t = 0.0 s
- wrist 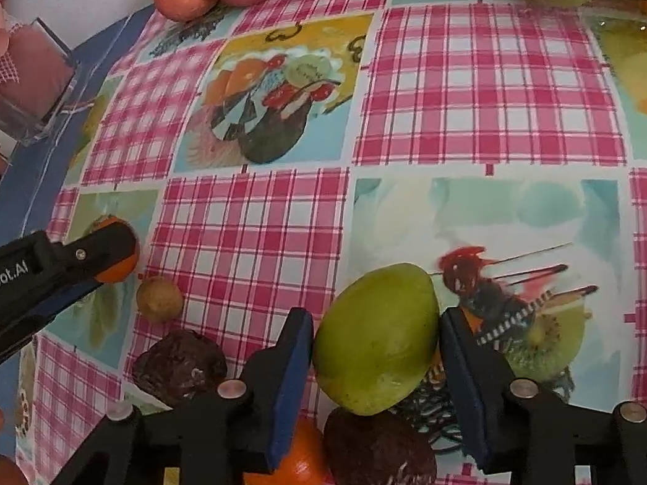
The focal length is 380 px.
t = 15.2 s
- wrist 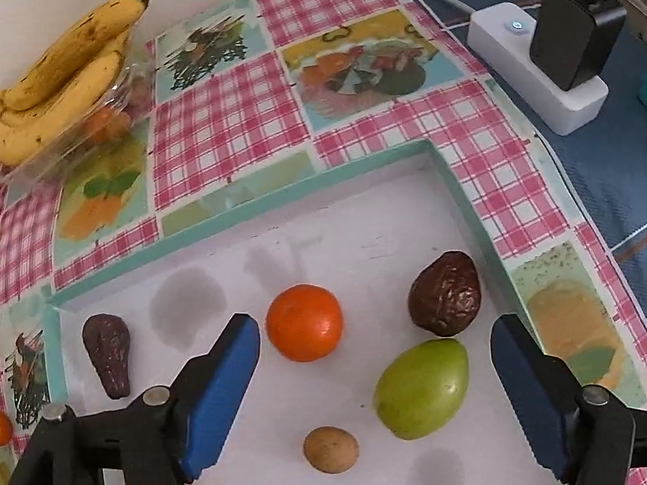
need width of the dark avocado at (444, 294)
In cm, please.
4.0 cm.
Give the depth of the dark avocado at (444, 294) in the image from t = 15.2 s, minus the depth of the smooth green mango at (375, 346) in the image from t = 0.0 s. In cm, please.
7.1 cm.
